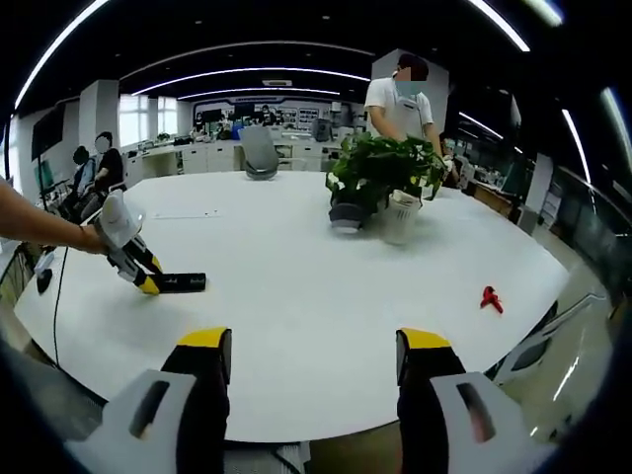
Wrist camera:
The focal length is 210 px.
Which one's further back, the back wall at <217, 124> or the point at <440, 293>? back wall at <217, 124>
Quick one: the white pot at <400, 217> nearer the lens than the white shirt at <398, 107>? True or false? true
The point at <376, 285> is how far from the camera? (Unit: mm) No need to be exact. 387
quick q: the point at <171, 87> farther from cam than the big white oval table at <327, 286>? True or false? true
Depth estimate for the point at <248, 340>, please. (Unit: mm) No need to be exact. 262
How far into the scene is the point at <268, 413>, counting from the camera? (Unit: mm) No need to be exact. 173
Can you see whether the point at <298, 277> or the point at <438, 255> is farther from the camera? point at <438, 255>
need distance the big white oval table at <327, 286> to the white shirt at <398, 107>
(Unit: mm) No need to be exact. 1183
